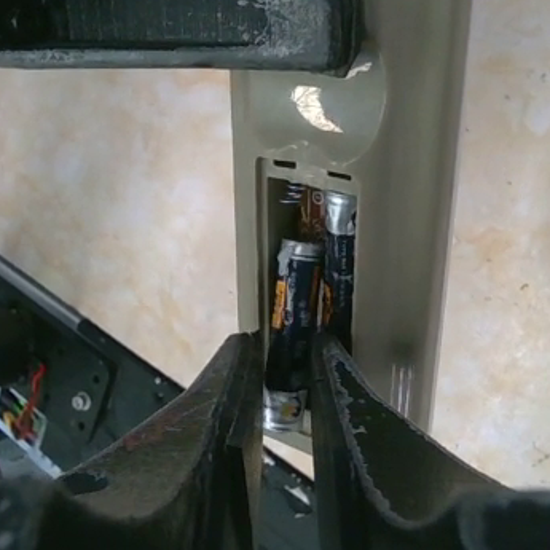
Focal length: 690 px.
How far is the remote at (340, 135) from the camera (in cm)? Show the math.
Actual size ≈ 4.5 cm
Edges: (233, 125), (457, 147)
Size in pixels = √((457 − 233)² + (147 − 125)²) = 225 px
Depth = focal length × actual size / size in pixels = 690 × 4.5 / 225 = 13.8 cm
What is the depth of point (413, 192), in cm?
13.0
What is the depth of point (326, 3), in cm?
10.9
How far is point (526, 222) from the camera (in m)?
0.35
